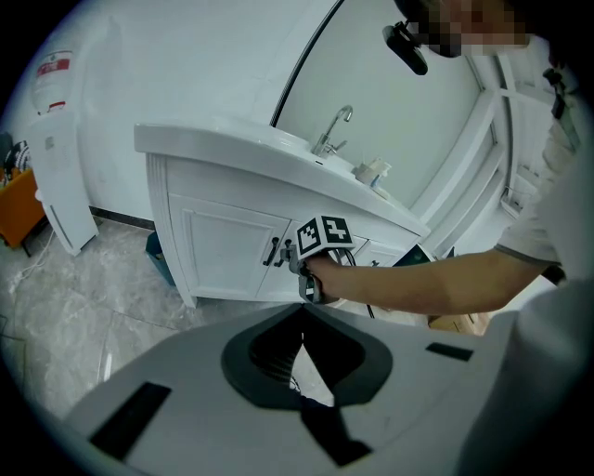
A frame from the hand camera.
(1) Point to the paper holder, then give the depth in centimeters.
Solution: not in view
(2) Between the white vanity counter @ [232, 150] and pixel [317, 241], how far is it? (in centimeters)
Solution: ~19.8 cm
(3) Find which of the chrome tap and pixel [363, 211] lies farther from the camera.
Solution: the chrome tap
